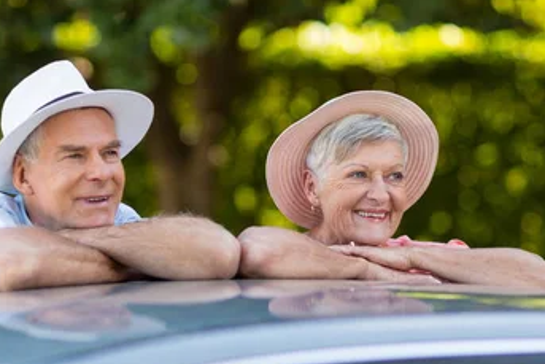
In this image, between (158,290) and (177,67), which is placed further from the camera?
(177,67)

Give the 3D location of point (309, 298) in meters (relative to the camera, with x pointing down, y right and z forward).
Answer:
(0.19, 0.06, 2.46)

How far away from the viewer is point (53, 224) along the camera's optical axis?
396 cm

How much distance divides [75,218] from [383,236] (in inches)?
32.0

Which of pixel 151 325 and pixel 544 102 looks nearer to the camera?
pixel 151 325

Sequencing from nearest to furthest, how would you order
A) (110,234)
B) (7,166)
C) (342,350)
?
(342,350) < (110,234) < (7,166)

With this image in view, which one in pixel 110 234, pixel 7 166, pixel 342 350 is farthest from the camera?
pixel 7 166

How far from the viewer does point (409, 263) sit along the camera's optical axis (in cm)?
353

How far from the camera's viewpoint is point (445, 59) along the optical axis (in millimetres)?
11442

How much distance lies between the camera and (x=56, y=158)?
3965 millimetres

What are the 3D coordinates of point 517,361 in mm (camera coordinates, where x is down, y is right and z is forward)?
(262, 357, 2222)

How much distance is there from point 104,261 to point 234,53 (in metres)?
7.81

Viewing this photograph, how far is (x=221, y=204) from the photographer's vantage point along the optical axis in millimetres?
11724

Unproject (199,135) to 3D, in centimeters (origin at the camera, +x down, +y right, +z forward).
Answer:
(-34, -53, 1119)

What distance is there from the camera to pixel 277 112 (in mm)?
11565

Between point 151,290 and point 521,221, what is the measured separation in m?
9.11

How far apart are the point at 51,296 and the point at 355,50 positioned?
9080 mm

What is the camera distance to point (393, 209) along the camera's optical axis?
407cm

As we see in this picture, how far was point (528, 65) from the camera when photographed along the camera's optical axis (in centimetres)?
1143

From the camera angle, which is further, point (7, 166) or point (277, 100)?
point (277, 100)

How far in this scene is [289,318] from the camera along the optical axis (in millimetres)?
2238

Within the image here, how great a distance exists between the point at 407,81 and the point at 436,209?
3.22 feet

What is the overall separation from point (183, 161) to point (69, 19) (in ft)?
8.15
